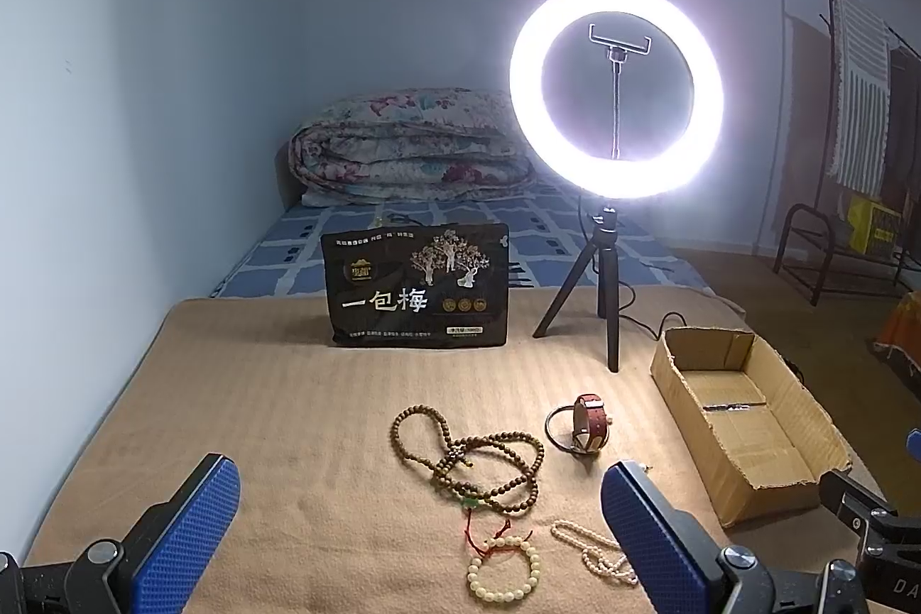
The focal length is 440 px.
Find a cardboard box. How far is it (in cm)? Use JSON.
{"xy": [759, 438], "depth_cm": 38.1}
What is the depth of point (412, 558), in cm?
32.0
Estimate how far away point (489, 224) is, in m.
0.519
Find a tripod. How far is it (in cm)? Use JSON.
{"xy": [601, 245], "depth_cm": 50.8}
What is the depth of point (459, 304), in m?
0.559
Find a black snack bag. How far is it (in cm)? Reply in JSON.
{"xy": [420, 284], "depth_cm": 55.8}
